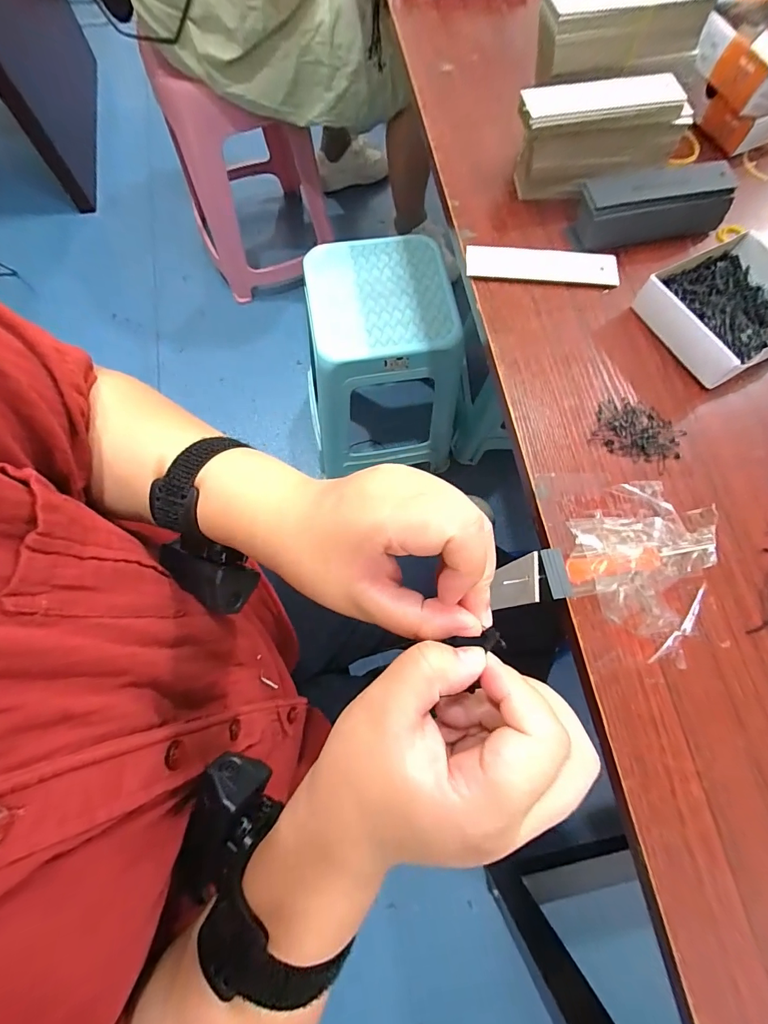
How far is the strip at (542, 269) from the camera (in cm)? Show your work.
Opposite edges: (465, 260), (618, 271)
True span ≈ 13.0 cm
Span in the image = sqrt((618 - 465)^2 + (271 - 260)^2) = 153 px
Focal length ≈ 410 px
Depth = focal length * true span / span in the image = 410 * 13.0 / 153 = 34.8 cm
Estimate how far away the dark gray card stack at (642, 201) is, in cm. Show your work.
Opposite edges: (571, 224), (735, 194)
True span ≈ 14.0 cm
Span in the image = sqrt((735 - 571)^2 + (224 - 194)^2) = 167 px
Depth = focal length * true span / span in the image = 410 * 14.0 / 167 = 34.4 cm
